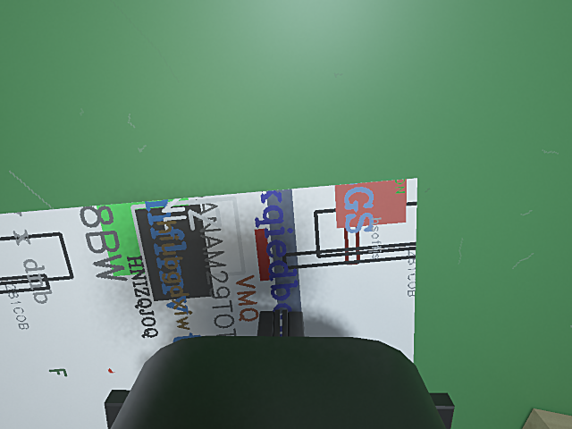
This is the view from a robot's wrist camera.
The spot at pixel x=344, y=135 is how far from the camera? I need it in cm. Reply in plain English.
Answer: It's about 14.6 cm away.
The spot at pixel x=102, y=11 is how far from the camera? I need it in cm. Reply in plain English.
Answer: It's about 13.2 cm away.
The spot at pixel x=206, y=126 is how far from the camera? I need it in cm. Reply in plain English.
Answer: It's about 14.4 cm away.
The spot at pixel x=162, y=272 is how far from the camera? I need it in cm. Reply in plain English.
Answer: It's about 16.1 cm away.
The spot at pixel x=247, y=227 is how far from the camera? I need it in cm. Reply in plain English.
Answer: It's about 15.6 cm away.
